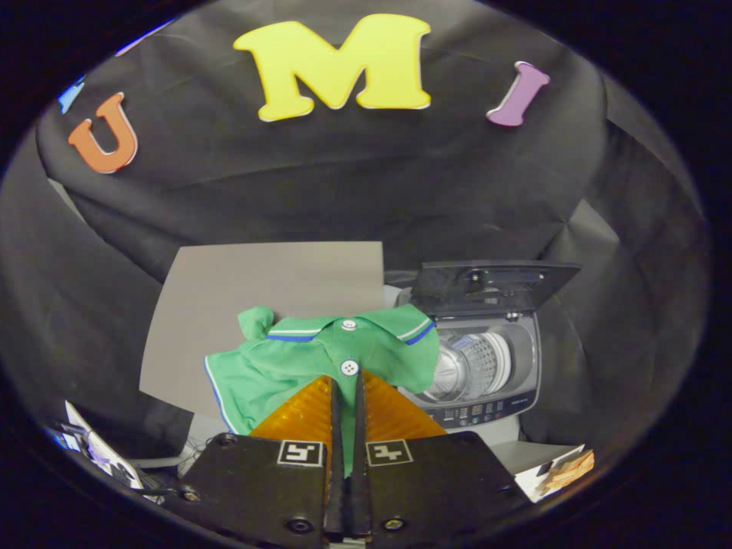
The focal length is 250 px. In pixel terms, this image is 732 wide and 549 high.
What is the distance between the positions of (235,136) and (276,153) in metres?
0.12

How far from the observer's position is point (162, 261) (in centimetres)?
78.0

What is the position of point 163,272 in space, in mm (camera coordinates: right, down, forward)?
(-920, -16, 837)

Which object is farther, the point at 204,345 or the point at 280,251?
the point at 280,251

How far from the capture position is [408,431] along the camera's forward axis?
76 millimetres

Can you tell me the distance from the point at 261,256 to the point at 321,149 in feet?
1.21

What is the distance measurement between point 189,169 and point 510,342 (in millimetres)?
1045

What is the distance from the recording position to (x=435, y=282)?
0.42 metres

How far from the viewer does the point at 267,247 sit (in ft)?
1.17

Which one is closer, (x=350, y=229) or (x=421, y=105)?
(x=421, y=105)

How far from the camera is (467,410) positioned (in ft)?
1.40

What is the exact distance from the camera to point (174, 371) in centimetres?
23.7

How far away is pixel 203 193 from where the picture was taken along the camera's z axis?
0.58 meters

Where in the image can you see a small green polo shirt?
(306, 357)

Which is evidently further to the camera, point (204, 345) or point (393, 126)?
point (393, 126)

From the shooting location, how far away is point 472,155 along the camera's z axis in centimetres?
56.4

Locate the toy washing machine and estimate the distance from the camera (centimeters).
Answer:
(485,366), 57.5 centimeters

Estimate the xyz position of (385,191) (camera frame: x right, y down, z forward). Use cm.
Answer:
(6.0, -28.5, 69.2)

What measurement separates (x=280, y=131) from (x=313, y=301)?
1.501 ft
